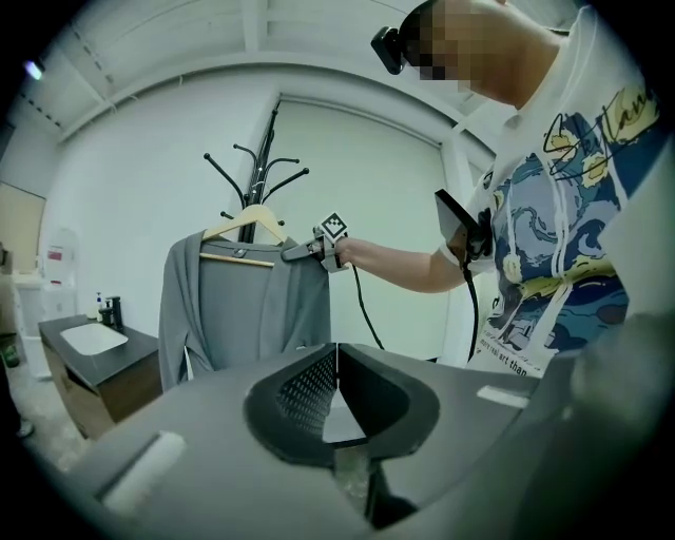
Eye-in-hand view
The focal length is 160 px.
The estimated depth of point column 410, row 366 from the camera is 68 mm.
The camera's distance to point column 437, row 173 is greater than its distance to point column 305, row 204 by 245 mm.
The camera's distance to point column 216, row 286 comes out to 395 mm.
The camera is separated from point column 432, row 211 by 1070 mm.
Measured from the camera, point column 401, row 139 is 1034 mm away.
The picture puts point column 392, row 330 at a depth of 913 mm.
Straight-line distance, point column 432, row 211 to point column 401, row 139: 645 mm.
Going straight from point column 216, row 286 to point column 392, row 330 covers 923 mm.
